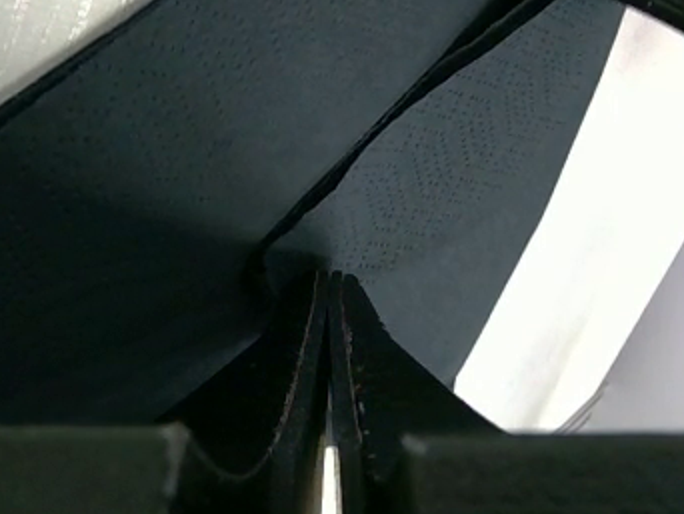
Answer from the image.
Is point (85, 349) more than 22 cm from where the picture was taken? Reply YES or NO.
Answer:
NO.
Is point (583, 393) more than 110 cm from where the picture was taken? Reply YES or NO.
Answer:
NO.
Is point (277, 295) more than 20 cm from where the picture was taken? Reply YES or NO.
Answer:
NO.
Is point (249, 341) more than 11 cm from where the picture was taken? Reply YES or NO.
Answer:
YES.
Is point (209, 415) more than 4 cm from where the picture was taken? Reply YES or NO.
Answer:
YES.
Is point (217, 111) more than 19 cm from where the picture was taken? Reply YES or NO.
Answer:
NO.
